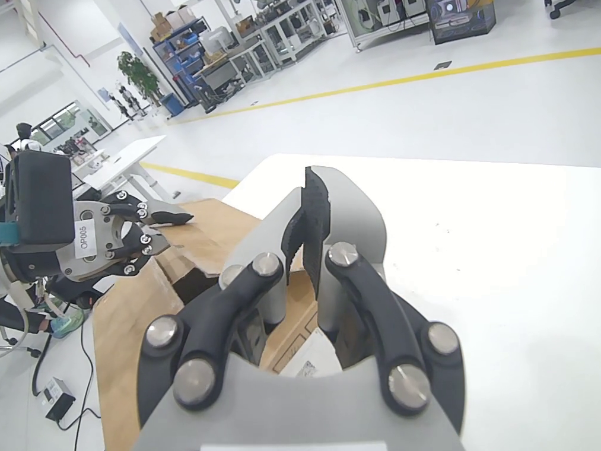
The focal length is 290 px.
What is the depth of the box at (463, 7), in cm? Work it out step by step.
Real size ~ 53.0 cm
Endpoints: (429, 15), (492, 1)
Size in the image = sqrt((492 - 429)**2 + (15 - 1)**2) = 65 px
Distance = focal length * real size / size in the image = 290 * 53.0 / 65 = 236.5 cm
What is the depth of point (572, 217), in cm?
33.6
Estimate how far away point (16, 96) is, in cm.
514.2
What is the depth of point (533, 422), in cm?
22.5
